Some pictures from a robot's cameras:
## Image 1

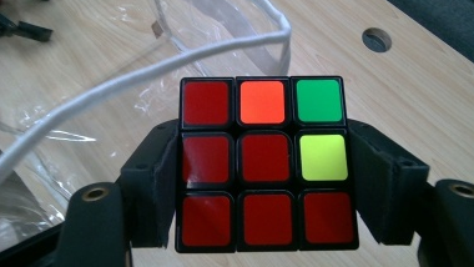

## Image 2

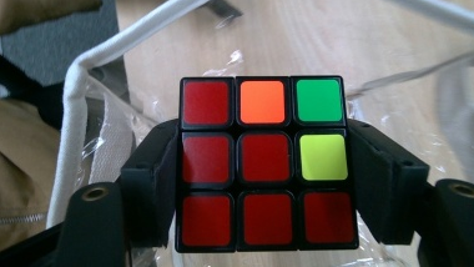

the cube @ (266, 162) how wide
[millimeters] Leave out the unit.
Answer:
55
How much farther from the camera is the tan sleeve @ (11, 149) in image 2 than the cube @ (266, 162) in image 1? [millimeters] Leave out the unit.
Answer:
210
